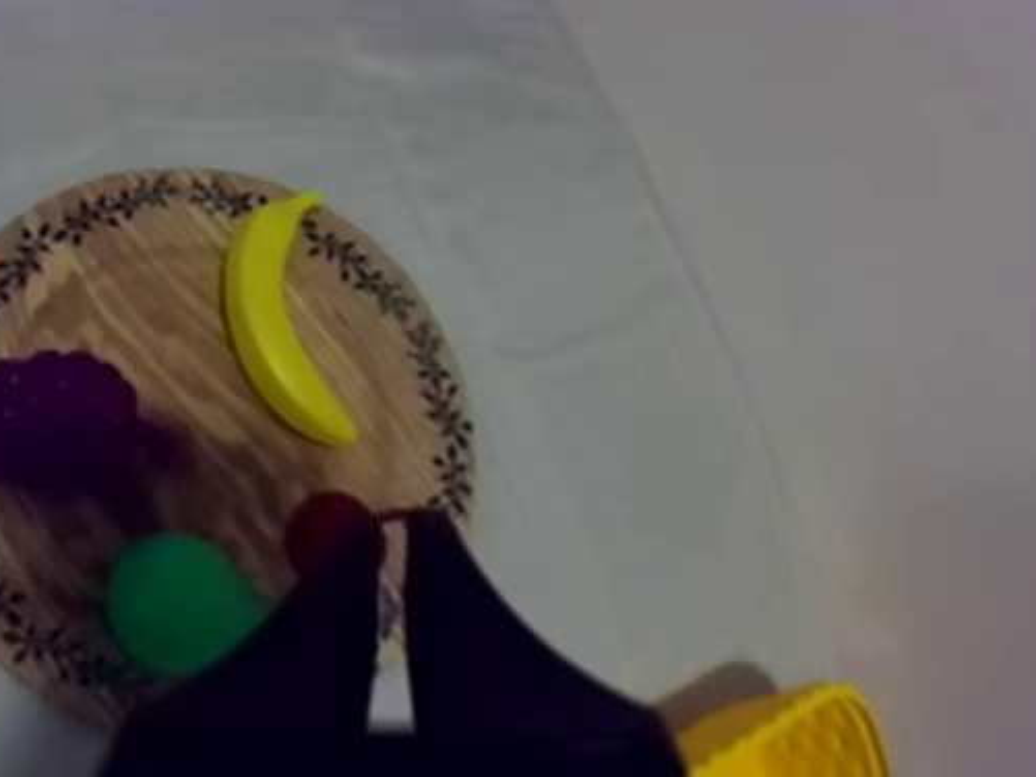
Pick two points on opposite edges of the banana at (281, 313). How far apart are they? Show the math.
Physical size ≈ 12.5 cm
Edges: (265, 205), (299, 432)
Apparent size = √((299 - 265)² + (432 - 205)²) = 230 px
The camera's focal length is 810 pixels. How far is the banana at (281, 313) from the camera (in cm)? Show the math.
Distance from the camera = focal length × physical size / apparent size = 810 × 12.5 / 230 = 44.0 cm
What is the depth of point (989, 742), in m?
0.449
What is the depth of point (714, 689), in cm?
48.8
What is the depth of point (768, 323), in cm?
55.4
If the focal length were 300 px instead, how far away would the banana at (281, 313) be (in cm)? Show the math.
Distance from the camera = focal length × physical size / apparent size = 300 × 12.5 / 230 = 16.3 cm
